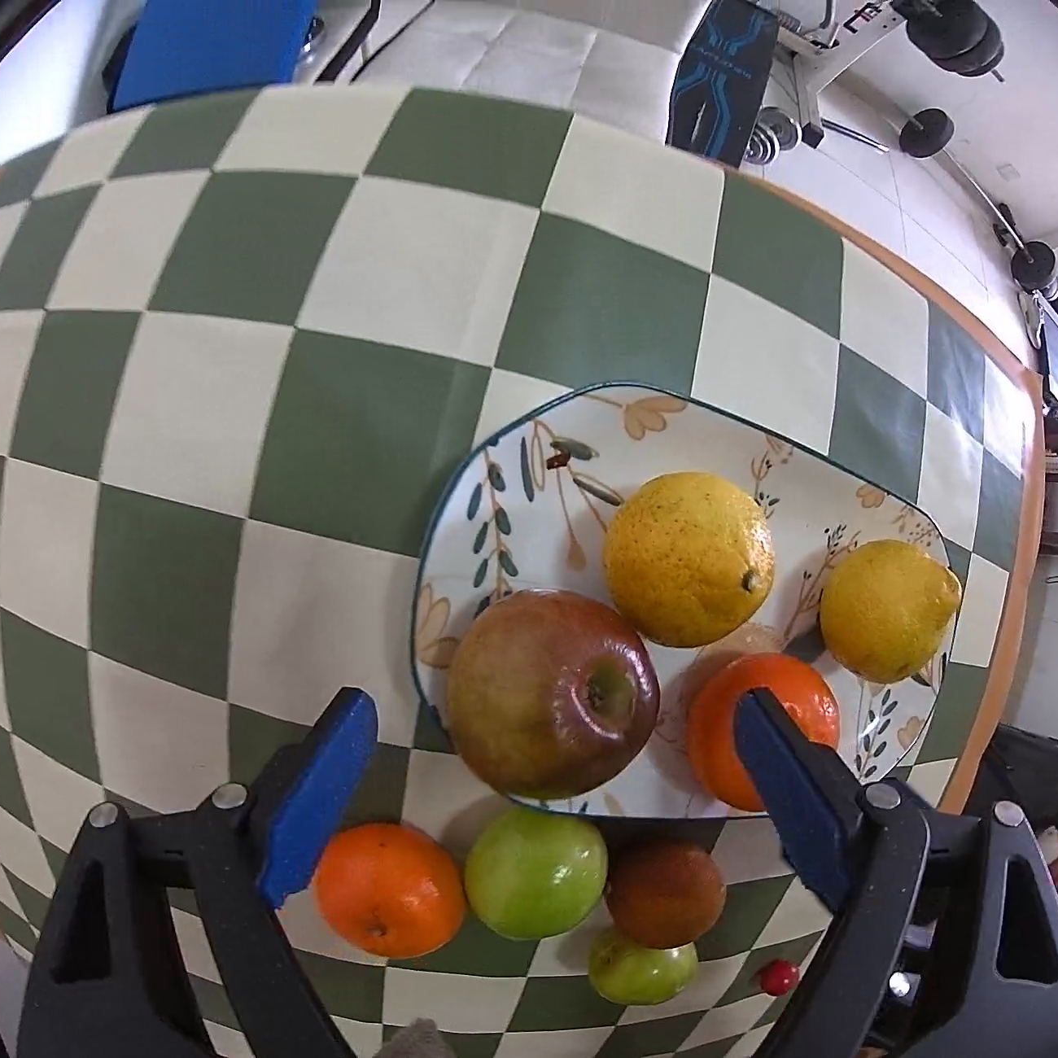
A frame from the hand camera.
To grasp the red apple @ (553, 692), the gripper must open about 65mm.
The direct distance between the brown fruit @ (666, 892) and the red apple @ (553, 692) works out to 124mm.
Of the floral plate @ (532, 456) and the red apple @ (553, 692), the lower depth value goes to the red apple.
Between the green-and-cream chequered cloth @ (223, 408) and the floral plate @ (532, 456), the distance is 125mm.
